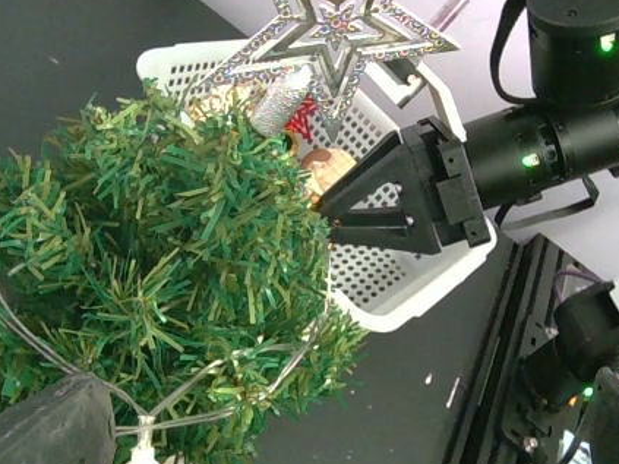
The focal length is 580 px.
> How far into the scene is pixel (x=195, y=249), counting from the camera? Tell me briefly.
8.6 inches or so.
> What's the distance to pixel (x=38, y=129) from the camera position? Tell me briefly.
Somewhere near 22.4 inches.
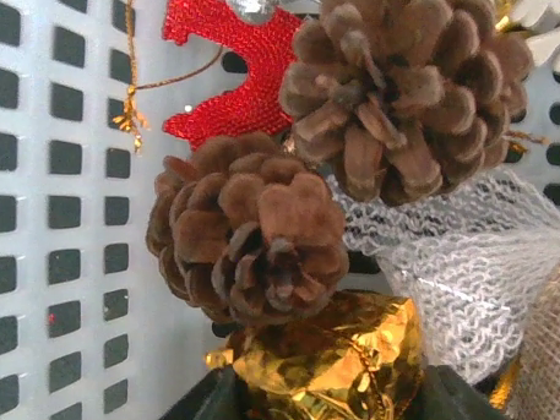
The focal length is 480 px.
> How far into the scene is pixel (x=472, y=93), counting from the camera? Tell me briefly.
3.0 inches or so.
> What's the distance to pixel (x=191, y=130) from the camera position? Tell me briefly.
Somewhere near 4.5 inches.
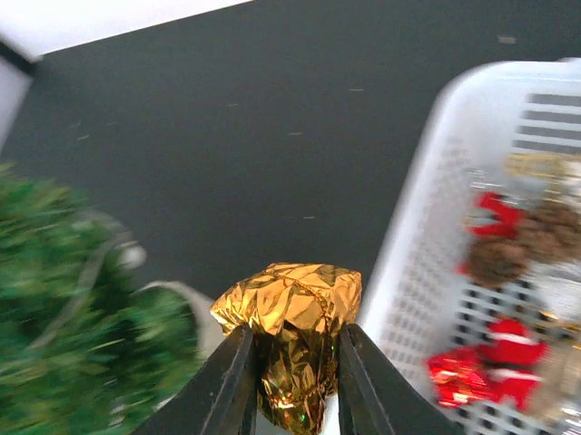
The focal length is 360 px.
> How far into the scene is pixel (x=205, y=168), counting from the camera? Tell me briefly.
17.1 inches or so.
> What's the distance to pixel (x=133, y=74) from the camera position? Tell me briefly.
Somewhere near 22.0 inches.
